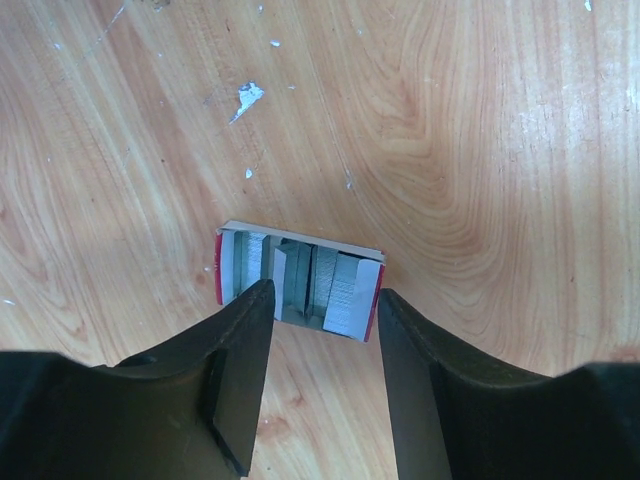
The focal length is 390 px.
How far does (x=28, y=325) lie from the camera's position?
0.737 feet

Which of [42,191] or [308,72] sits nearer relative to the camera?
[308,72]

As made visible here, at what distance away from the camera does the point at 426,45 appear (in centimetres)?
12.1

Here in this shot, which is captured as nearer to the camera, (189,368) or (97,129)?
(189,368)

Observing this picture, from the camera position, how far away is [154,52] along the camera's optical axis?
0.469ft

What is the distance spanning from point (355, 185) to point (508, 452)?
4.28 inches

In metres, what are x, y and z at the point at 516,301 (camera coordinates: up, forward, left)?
(-0.022, 0.148, -0.073)

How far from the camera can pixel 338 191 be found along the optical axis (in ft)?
0.484

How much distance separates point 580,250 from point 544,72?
61 millimetres

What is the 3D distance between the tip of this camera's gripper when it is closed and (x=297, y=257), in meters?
0.018

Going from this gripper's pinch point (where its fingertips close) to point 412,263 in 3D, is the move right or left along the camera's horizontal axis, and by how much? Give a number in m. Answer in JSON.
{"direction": "right", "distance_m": 0.034}

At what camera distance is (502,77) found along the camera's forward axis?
0.120 m

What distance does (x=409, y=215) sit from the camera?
0.145 metres

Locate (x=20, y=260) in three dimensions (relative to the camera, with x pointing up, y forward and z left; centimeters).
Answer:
(-0.9, 20.4, 16.2)

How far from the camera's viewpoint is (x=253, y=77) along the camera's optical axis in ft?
0.453

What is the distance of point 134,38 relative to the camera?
0.467 feet

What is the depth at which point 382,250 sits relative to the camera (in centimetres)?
15.3

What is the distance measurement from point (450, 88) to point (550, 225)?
0.058 m

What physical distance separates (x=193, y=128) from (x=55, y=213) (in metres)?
0.091

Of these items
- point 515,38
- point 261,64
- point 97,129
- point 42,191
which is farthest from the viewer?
point 42,191

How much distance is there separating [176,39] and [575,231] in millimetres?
156

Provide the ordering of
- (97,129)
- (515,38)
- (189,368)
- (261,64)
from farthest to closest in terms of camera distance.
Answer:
1. (97,129)
2. (261,64)
3. (515,38)
4. (189,368)

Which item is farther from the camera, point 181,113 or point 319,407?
point 319,407

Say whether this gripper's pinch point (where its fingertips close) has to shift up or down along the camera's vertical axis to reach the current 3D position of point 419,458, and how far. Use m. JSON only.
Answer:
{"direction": "down", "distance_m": 0.026}

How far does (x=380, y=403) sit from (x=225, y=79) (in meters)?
0.155

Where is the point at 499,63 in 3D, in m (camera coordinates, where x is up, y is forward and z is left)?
(0.055, 0.119, -0.053)

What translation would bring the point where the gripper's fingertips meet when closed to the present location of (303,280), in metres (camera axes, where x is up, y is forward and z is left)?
(0.004, 0.007, 0.008)
